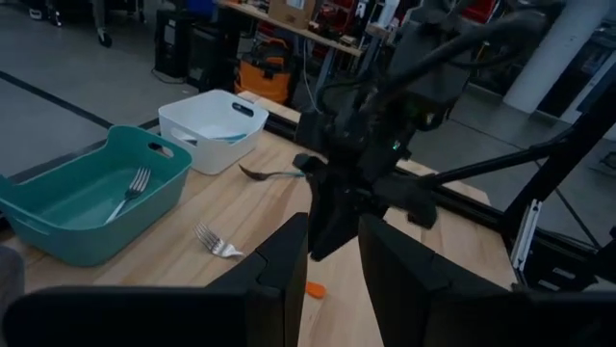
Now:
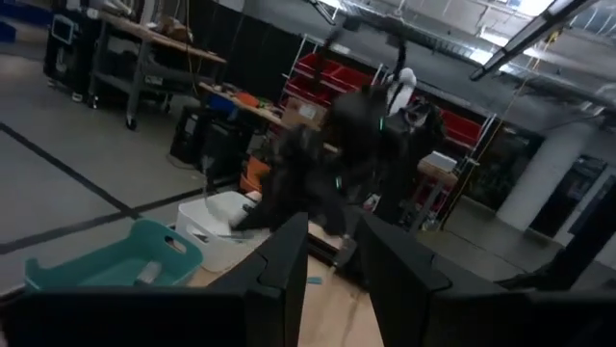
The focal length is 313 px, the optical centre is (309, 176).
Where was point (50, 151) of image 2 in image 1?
[25, 79]
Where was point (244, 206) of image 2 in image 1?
[235, 105]
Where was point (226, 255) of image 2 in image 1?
[219, 156]
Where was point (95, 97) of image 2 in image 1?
[56, 12]
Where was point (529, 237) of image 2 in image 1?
[536, 119]
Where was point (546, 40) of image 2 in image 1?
out of view
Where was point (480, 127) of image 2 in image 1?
[492, 1]
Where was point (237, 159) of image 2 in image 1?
[228, 68]
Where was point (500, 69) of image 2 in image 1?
out of view
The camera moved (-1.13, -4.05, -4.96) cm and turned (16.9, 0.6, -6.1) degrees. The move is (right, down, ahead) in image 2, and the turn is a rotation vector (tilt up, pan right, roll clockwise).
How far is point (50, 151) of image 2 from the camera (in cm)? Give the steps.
Match in image 1: (25, 79)
Lens distortion: small
Corrected for the turn = (25, 79) rotated by (-16.9, -0.6, 6.1) degrees = (42, 146)
Shift in x = 42 - 50 = -8 px, too small to triangulate
Estimated depth ≈ 235.1 cm
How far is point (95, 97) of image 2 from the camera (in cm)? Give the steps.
Match in image 1: (56, 12)
Lens distortion: small
Corrected for the turn = (56, 12) rotated by (-16.9, -0.6, 6.1) degrees = (91, 93)
Shift in x = 91 - 95 = -4 px, too small to triangulate
Estimated depth ≈ 352.5 cm
